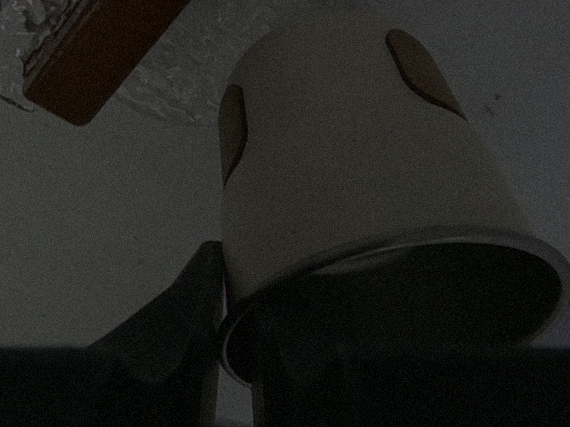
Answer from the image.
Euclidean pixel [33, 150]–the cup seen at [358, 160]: 7.3 inches
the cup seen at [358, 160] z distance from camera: 4.2 inches
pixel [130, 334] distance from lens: 3.2 inches
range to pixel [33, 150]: 9.4 inches
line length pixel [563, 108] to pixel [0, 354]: 12.3 inches
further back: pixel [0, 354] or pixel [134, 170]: pixel [134, 170]
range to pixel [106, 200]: 10.6 inches
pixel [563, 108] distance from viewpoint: 11.4 inches
